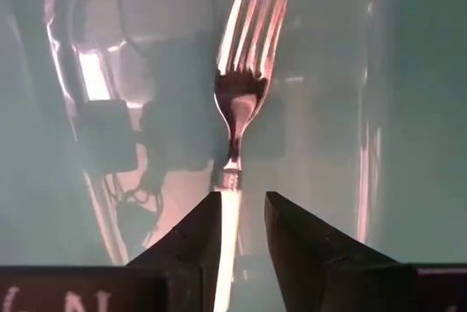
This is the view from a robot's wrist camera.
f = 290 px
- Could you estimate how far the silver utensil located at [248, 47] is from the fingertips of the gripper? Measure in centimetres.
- My estimate: 6.7 centimetres.
